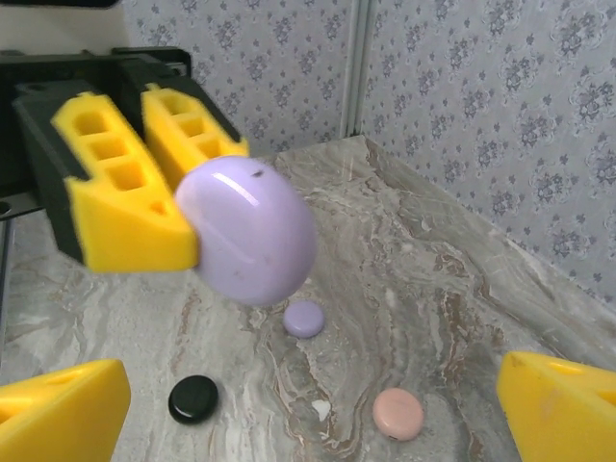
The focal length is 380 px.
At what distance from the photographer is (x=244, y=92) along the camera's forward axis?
30.42 inches

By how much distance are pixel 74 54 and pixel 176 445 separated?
0.35 meters

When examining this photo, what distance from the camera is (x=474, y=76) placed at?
61.5cm

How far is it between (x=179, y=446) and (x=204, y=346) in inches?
4.33

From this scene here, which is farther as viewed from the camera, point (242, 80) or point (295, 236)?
point (242, 80)

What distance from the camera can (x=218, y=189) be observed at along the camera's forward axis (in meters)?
0.10

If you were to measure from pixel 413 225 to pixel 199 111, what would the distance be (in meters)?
0.54

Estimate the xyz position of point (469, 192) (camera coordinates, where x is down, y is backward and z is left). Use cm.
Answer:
(-7.1, -69.1, -29.5)

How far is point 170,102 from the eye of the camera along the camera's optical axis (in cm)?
14.2

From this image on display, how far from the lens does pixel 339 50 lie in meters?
0.82

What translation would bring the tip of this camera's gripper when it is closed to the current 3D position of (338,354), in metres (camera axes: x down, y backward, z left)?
(0.108, -0.344, -0.033)

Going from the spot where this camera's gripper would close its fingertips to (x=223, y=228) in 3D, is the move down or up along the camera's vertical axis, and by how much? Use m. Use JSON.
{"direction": "up", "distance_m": 0.036}

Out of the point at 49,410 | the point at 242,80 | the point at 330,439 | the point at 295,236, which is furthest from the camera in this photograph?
the point at 242,80

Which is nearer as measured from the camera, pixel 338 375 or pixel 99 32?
pixel 99 32

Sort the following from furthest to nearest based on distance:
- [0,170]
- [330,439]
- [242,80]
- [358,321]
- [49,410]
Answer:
[242,80], [358,321], [330,439], [0,170], [49,410]

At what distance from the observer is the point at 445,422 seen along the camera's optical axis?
380 millimetres

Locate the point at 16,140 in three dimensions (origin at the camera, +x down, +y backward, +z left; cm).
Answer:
(-3.3, -13.3, 10.4)

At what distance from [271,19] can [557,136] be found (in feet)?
1.76

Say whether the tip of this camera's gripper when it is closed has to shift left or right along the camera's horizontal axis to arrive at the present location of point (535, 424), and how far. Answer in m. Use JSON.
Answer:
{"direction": "right", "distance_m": 0.048}

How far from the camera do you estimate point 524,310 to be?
1.633ft

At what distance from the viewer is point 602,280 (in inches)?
20.67

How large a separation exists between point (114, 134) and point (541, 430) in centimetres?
14.0

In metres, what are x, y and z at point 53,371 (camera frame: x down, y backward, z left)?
(0.158, -0.421, 0.290)

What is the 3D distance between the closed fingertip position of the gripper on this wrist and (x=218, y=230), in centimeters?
4.7

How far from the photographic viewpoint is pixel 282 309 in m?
0.48

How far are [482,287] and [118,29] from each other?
520 millimetres

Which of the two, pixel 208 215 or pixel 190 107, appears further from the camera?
pixel 190 107
